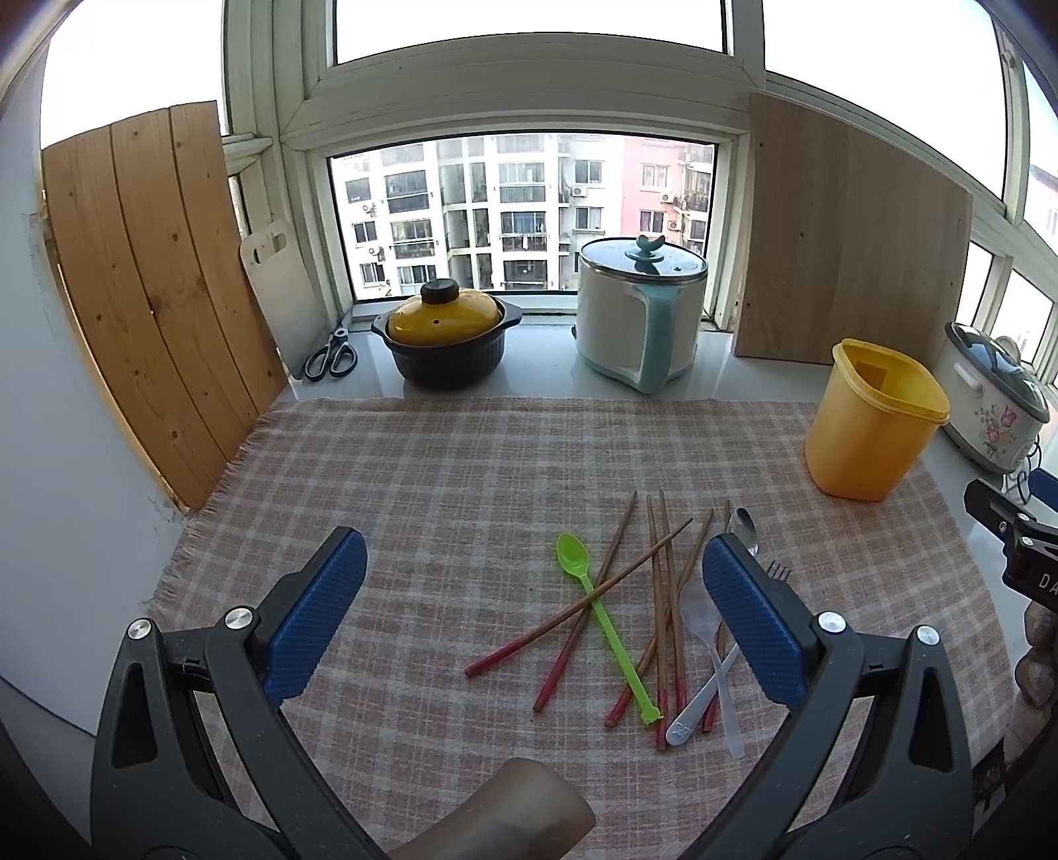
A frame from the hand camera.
**Does the green plastic spoon seen at [570, 554] fall short of being as far from the camera as the yellow lid seen at [446, 315]?**
Yes

**If y increases upward from the bottom of the image, is the y of the yellow lid seen at [446, 315] minus the y of the green plastic spoon seen at [570, 554] negative or positive?**
Positive

**Suppose both were swapped for identical balls at the same spots. Which ball would appear larger, the yellow lid seen at [446, 315] or the green plastic spoon seen at [570, 554]?**
The green plastic spoon

